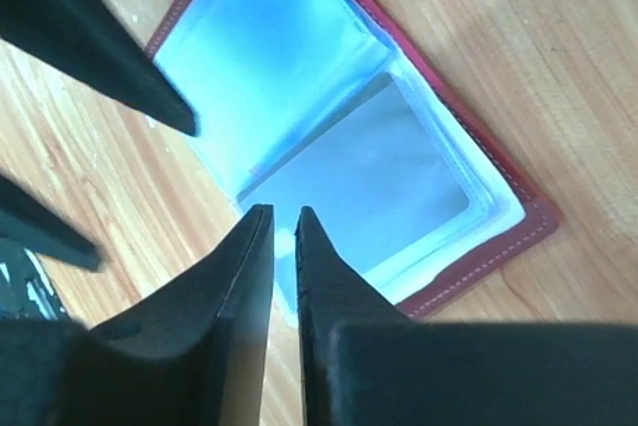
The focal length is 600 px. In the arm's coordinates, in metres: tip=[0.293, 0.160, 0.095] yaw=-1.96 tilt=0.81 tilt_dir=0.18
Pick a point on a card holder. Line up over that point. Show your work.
Card holder: pixel (342, 133)
Where the gripper would land: (384, 163)
Offset right in the image ≈ -0.016 m
Offset up in the image ≈ 0.008 m
Image right, in the arm's axes = (cos(yaw), sin(yaw)) = (cos(-1.96), sin(-1.96)) = (-0.379, -0.925)
Image up, in the arm's axes = (-sin(yaw), cos(yaw)) = (0.925, -0.379)
Move = offset right · image right + offset up · image up = -0.016 · (-0.379, -0.925) + 0.008 · (0.925, -0.379) = (0.013, 0.012) m
New position = tip + move = (0.293, 0.160) + (0.013, 0.012) = (0.306, 0.172) m
Length of the move = √(0.013² + 0.012²) = 0.018 m
Already lined up (within 0.02 m)? 0.018 < 0.02, so yes
